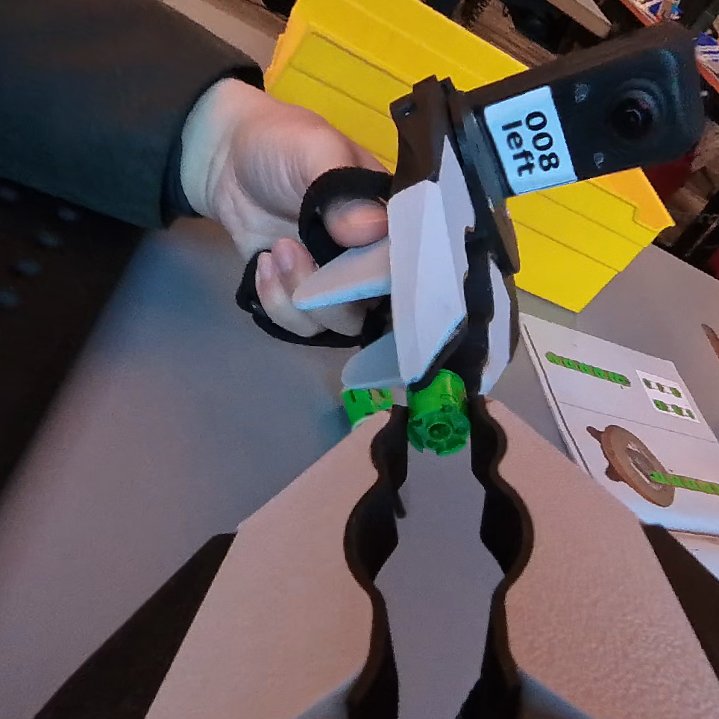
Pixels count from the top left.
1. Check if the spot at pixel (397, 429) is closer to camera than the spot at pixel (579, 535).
no
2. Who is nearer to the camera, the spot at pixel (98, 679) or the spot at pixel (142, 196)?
spot at pixel (98, 679)
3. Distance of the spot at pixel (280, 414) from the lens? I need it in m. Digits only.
0.296
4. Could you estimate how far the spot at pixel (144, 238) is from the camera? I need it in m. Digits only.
0.356
